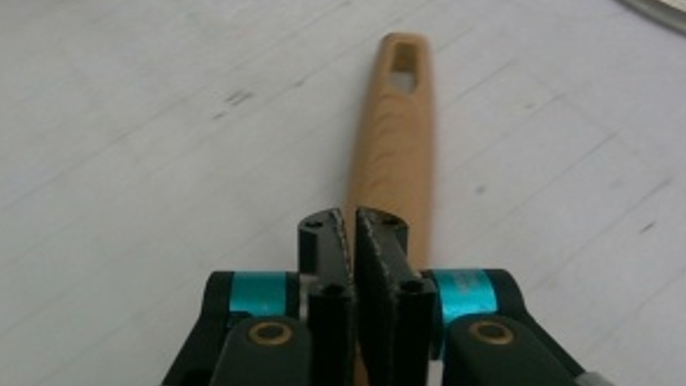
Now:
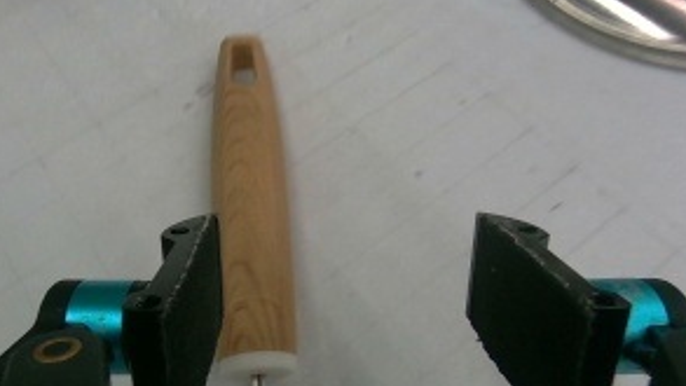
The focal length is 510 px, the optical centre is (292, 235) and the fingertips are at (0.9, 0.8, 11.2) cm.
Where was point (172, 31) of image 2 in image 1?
[200, 34]
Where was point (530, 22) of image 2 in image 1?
[606, 12]
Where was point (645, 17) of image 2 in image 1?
out of view
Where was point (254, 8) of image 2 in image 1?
[290, 6]
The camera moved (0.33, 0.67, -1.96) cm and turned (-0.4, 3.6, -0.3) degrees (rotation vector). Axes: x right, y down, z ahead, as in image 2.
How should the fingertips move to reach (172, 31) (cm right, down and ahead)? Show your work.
Match in image 1: (200, 34)
Lens distortion: small
Without the rotation = (200, 34) rotated by (0.4, -3.6, 0.3) degrees = (167, 27)
Parallax in x = 167 − 172 = -5 px, too small to triangulate
Depth ≈ 20.7 cm
Right of the camera = (x − centre x) × depth / focal length = (172 − 292) × 20.7 / 510 = -4.9 cm
Down from the camera = (y − centre y) × depth / focal length = (31 − 235) × 20.7 / 510 = -8.3 cm
From the fingertips = (right, down, depth) − fingertips = (-4.9, -8.3, 20.7) − (0.9, 0.8, 11.2) = (-5.8, -9.1, 9.5) cm
Is that point where the fingertips would close? no
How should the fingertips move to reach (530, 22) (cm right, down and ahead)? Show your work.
Match in image 1: (606, 12)
Lens distortion: small
Without the rotation = (606, 12) rotated by (0.4, -3.6, 0.3) degrees = (565, 17)
Parallax in x = 565 − 530 = 35 px
Pixels from centre = 565 − 292 = 273 px
Depth = (focal length × move right − pixels from centre × move ahead) / parallax = (510 × 0.33 − 273 × (-1.96)) / 35 = (168.3 − (-535.08)) / 35 = 703.38 / 35 = 20.1 cm
Right of the camera = (x − centre x) × depth / focal length = (530 − 292) × 20.1 / 510 = 9.4 cm
Down from the camera = (y − centre y) × depth / focal length = (22 − 235) × 20.1 / 510 = -8.4 cm
From the fingertips = (right, down, depth) − fingertips = (9.4, -8.4, 20.1) − (0.9, 0.8, 11.2) = (8.5, -9.2, 8.9) cm
Is that point where the fingertips would close? no
